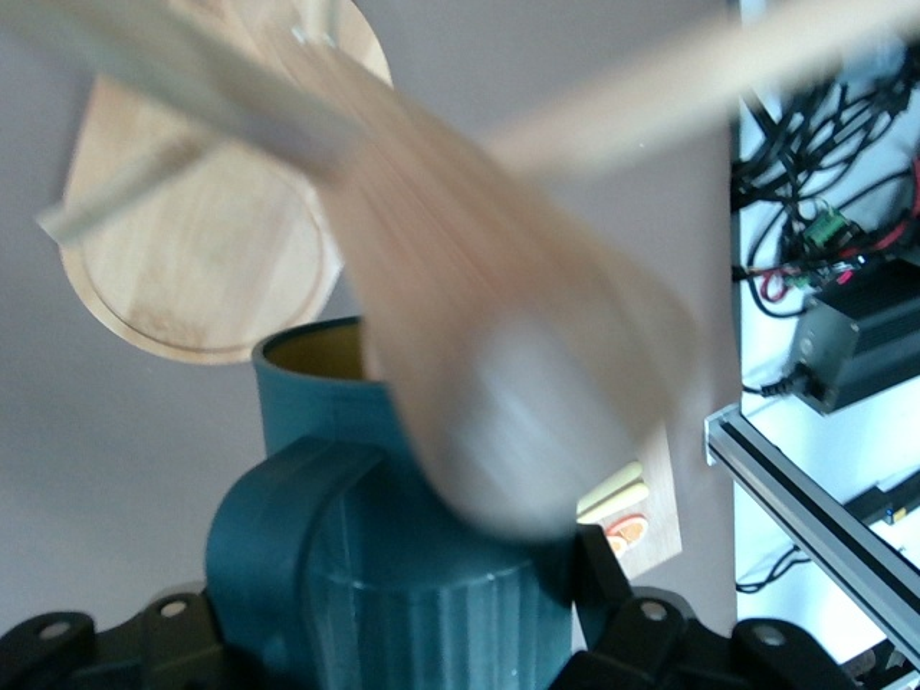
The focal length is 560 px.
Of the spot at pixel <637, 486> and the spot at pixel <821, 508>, the spot at pixel <637, 486> is lower.
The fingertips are 222 mm off the table.
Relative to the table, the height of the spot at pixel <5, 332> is 0 mm.
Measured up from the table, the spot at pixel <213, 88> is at 161 mm.
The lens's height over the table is 318 mm.
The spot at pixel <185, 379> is 0 mm above the table.
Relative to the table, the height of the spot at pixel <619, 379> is 245 mm.
